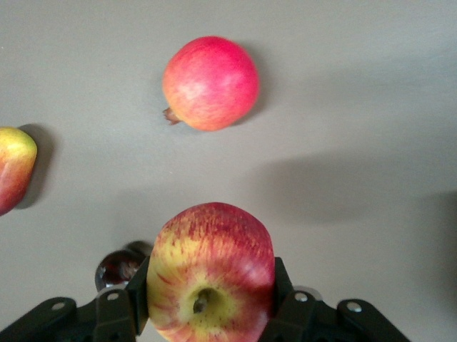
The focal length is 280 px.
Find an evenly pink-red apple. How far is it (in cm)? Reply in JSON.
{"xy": [211, 83], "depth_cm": 20.0}
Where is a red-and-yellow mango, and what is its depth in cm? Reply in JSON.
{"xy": [14, 168], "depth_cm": 28.8}
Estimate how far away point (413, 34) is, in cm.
23.2
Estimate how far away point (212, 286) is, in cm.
12.1
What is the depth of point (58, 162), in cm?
31.7
